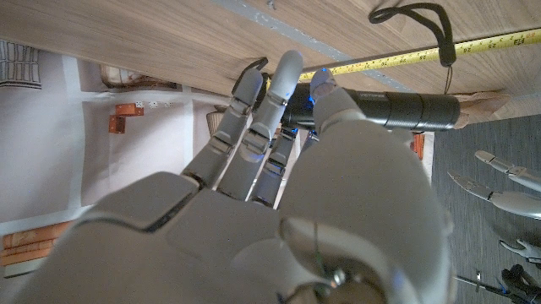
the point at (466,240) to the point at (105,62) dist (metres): 2.268
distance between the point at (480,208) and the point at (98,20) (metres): 2.212
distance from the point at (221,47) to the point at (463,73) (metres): 0.430
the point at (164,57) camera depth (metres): 0.320
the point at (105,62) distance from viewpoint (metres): 0.343
